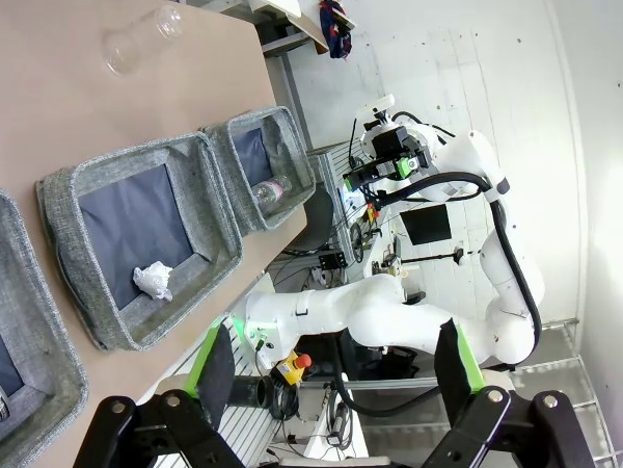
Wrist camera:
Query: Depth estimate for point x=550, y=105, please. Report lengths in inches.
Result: 108.3 in.
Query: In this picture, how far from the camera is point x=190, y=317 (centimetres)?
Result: Maybe 58.0 cm.
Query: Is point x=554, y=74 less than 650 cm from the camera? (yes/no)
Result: yes
